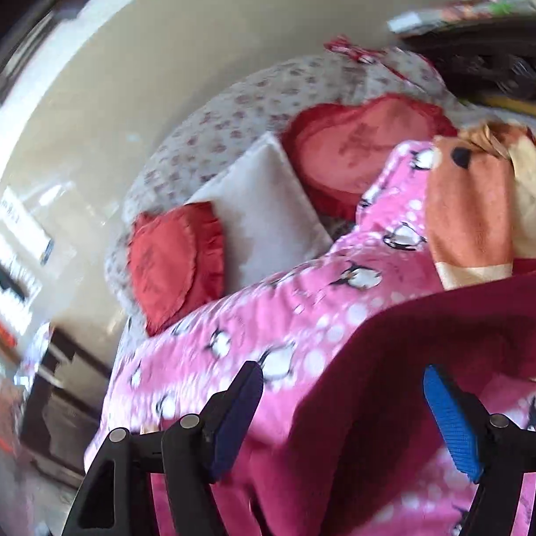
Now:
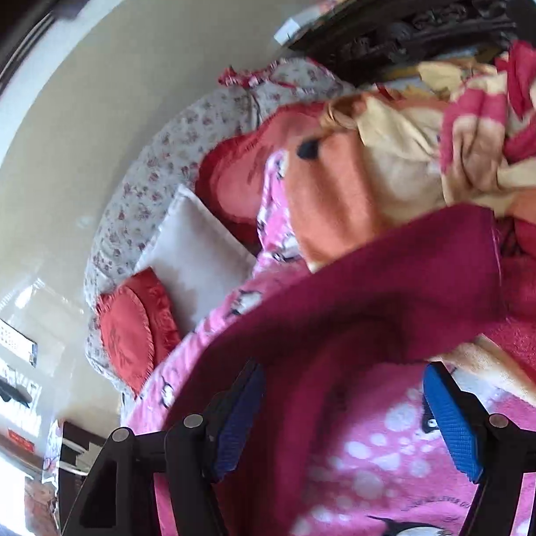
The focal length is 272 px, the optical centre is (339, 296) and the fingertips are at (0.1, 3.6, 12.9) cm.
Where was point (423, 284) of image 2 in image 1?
out of view
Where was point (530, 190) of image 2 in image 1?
out of view
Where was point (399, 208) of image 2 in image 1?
[523, 242]
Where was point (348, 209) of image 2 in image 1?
[488, 227]
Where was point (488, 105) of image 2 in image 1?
out of view
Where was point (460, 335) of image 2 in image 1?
out of view
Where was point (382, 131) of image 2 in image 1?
[532, 173]
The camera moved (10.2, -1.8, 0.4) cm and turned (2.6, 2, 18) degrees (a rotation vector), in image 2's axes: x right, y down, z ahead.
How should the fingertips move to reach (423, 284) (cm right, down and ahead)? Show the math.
In image 1: out of view, so can't triangulate
Depth by eye ≈ 14.8 cm
Right of the camera ≈ 4.8 cm
Down from the camera ≈ -0.7 cm
Offset = (right, down, depth) - fingertips = (4.8, -0.7, 14.8) - (0.1, 3.6, 12.9) = (4.7, -4.3, 1.9) cm
Is that point where the fingertips would close? no
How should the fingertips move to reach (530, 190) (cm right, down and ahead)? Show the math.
In image 1: out of view, so can't triangulate
Depth by eye ≈ 14.4 cm
Right of the camera ≈ 13.3 cm
Down from the camera ≈ -7.3 cm
Offset = (right, down, depth) - fingertips = (13.3, -7.3, 14.4) - (0.1, 3.6, 12.9) = (13.2, -10.9, 1.5) cm
Is that point where the fingertips would close? no
